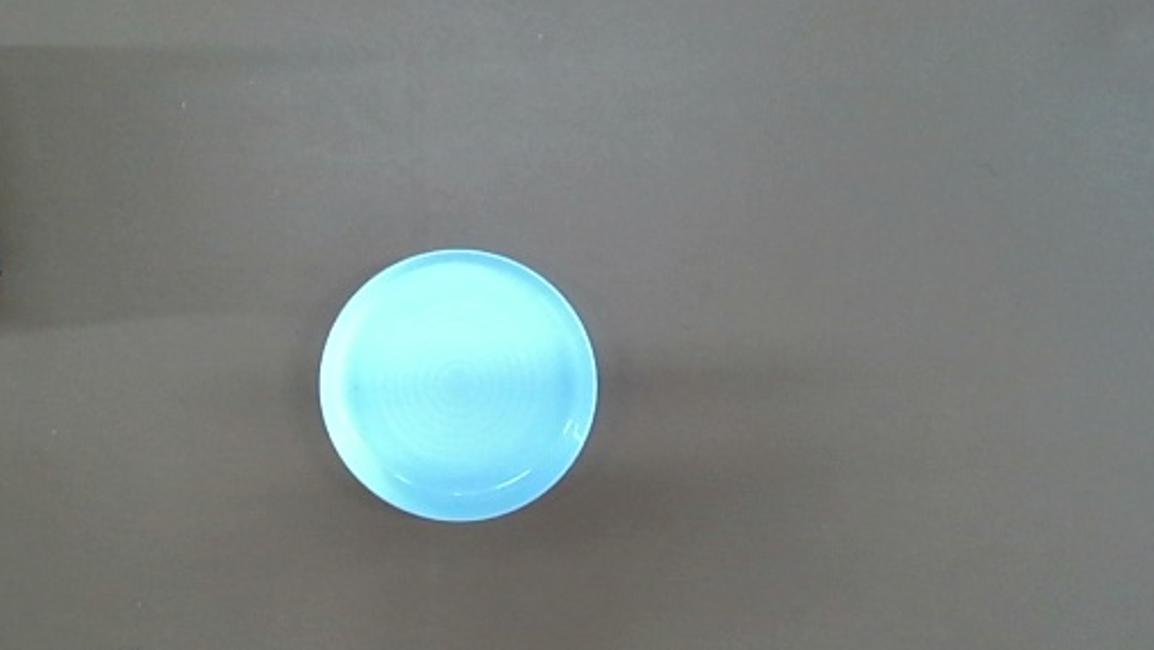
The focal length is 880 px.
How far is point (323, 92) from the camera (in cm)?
57.4
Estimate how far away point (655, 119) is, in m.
0.571
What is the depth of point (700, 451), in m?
0.607
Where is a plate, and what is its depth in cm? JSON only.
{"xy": [457, 367], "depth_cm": 59.9}
